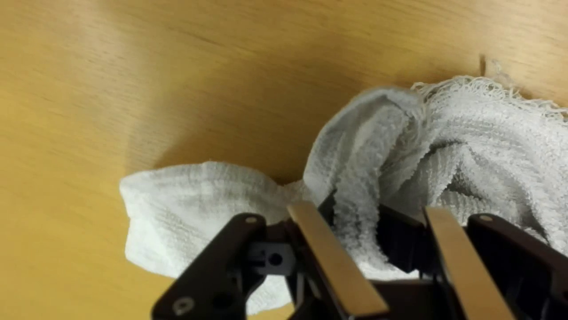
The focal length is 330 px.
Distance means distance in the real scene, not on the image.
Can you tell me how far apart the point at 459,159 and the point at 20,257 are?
0.48 m

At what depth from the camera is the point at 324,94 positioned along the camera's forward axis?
0.771 feet

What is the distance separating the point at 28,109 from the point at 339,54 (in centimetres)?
28.5

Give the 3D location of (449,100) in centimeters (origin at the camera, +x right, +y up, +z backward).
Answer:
(10.5, 3.9, -20.8)

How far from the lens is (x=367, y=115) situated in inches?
6.33

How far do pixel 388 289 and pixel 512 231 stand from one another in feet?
0.18

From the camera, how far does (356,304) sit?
2.93 inches

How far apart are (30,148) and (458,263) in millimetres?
375

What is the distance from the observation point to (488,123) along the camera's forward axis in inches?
8.21

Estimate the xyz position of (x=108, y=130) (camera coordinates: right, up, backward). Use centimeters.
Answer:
(-15.7, 2.8, -29.0)

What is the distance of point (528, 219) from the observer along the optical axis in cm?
22.8

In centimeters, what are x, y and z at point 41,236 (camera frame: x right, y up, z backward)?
(-27.4, -8.4, -36.7)

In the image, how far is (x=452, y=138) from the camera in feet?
0.70

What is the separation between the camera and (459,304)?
7.5 centimetres

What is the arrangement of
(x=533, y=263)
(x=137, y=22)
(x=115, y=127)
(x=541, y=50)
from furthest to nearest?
1. (x=115, y=127)
2. (x=137, y=22)
3. (x=541, y=50)
4. (x=533, y=263)

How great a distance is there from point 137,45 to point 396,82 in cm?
19.5

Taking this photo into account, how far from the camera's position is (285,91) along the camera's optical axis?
0.789 ft

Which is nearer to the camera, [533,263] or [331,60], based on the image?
[533,263]

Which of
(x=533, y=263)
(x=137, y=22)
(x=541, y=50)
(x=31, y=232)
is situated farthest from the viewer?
(x=31, y=232)

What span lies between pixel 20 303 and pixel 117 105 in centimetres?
34.9

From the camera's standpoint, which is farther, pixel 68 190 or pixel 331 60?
pixel 68 190

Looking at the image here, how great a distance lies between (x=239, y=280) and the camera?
0.09m

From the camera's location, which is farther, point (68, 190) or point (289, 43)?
point (68, 190)
